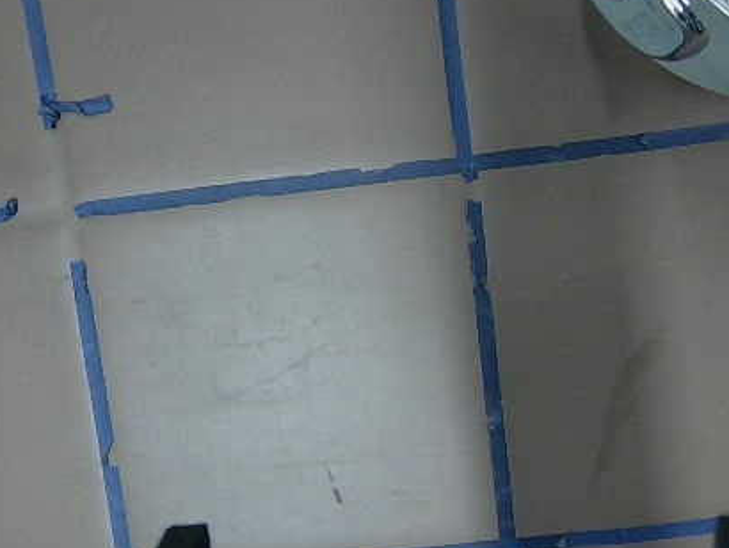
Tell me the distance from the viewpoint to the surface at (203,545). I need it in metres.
~0.145 metres
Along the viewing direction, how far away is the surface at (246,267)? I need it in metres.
~0.496 metres
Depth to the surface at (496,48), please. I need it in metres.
~0.467 metres
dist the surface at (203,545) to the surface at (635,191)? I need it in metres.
~0.390 metres
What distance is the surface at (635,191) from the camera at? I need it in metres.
~0.475 metres
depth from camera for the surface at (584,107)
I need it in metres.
~0.469 metres
